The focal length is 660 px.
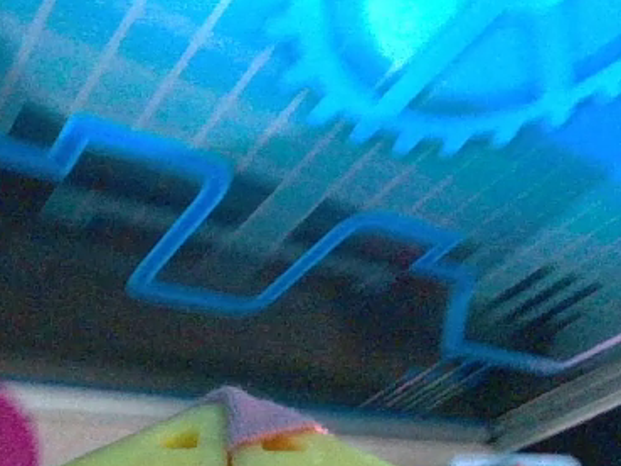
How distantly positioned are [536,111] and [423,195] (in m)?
0.09

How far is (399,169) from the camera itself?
1.489 ft

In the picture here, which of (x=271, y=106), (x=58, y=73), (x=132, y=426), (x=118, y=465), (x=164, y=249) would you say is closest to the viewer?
(x=118, y=465)

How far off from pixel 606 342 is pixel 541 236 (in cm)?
30.5

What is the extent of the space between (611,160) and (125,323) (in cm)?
39.3

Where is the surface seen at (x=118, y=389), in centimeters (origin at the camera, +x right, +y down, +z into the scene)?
(-18.0, 14.6, 60.1)

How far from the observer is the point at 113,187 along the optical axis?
394mm

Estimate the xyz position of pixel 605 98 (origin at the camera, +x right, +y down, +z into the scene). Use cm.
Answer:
(18.9, -8.8, 44.8)

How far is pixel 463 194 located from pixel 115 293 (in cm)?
27.0

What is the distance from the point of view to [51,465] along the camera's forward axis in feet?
1.71

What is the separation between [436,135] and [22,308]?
1.056 feet

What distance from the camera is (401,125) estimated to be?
16.49 inches

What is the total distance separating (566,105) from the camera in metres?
0.44

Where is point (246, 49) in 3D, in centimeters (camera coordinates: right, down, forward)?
(-3.4, -9.6, 33.7)

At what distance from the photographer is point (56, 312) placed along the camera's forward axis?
19.16 inches

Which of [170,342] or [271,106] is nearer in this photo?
[271,106]

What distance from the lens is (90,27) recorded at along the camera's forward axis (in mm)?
299

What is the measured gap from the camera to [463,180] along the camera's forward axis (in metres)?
0.48

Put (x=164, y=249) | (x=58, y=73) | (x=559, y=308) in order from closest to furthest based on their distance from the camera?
(x=58, y=73), (x=164, y=249), (x=559, y=308)

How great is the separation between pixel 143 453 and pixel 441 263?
0.52 metres

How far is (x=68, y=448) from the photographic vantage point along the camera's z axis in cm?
53.8

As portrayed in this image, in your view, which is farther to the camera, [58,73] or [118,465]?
[58,73]
